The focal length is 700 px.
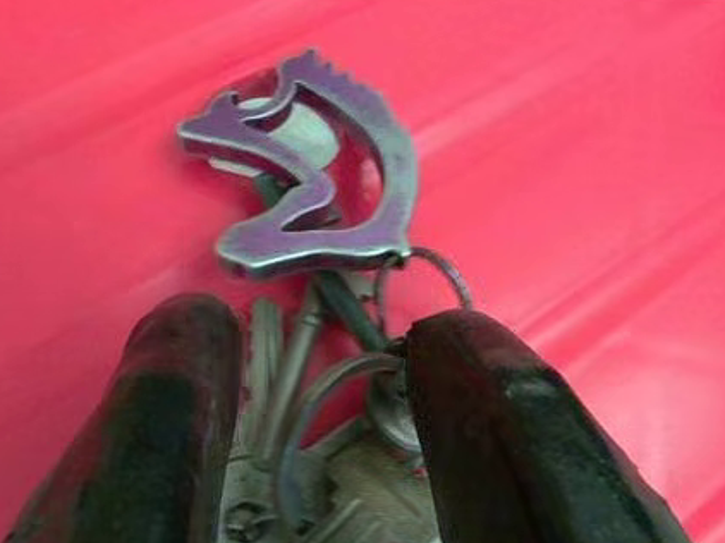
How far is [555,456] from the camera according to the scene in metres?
0.06

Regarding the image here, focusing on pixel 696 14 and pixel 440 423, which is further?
pixel 696 14

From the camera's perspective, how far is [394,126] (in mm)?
137

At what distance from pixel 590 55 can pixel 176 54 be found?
9.4 cm

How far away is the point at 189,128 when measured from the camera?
0.13 meters

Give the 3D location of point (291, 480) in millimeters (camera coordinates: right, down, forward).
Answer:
(-11, 32, 106)

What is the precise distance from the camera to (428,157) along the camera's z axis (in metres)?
0.15

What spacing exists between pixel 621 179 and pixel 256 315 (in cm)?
8.6

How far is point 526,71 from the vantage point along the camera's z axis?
16.1 centimetres

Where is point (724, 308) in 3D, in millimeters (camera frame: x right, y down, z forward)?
(74, 8, 152)

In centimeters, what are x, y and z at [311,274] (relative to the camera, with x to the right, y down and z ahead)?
(-1.0, 0.0, 12.4)

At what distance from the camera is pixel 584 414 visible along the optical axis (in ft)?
0.23

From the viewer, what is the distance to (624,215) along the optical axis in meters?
0.15

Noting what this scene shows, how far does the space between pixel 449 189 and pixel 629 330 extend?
4.6cm

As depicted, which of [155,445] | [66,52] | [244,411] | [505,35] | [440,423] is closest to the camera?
[155,445]

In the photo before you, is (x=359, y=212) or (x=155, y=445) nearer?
(x=155, y=445)

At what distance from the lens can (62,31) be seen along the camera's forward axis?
13.4 centimetres

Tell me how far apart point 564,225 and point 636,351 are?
0.094 feet

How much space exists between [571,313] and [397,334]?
0.121 ft

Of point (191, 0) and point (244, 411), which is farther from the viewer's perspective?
point (191, 0)

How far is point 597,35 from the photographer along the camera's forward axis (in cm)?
17.0

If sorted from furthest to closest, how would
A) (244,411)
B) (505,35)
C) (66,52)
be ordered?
(505,35)
(66,52)
(244,411)

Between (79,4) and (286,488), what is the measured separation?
104 mm
